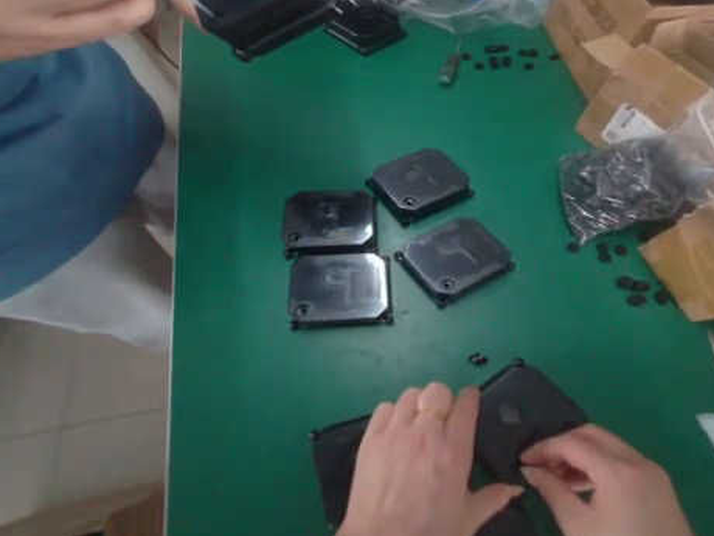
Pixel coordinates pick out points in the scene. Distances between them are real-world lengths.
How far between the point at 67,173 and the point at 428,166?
1.106 ft

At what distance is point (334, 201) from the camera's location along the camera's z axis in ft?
1.672

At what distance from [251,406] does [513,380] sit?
21.9 cm

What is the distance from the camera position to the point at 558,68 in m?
0.594

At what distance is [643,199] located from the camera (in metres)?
0.436

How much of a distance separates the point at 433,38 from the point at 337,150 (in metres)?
0.292

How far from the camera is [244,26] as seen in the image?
0.916 ft

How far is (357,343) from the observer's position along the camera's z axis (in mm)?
494

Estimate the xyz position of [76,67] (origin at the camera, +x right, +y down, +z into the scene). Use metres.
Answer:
(-0.242, -0.229, 0.420)

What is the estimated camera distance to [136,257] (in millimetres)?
718

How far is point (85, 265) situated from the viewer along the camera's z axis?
0.624m

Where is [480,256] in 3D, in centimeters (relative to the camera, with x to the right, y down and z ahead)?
(11.9, -1.5, 47.4)

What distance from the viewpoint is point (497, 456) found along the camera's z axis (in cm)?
42.6

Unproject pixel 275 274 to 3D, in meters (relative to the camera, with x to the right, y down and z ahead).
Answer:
(-0.078, 0.004, 0.529)

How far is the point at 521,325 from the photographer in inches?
19.32
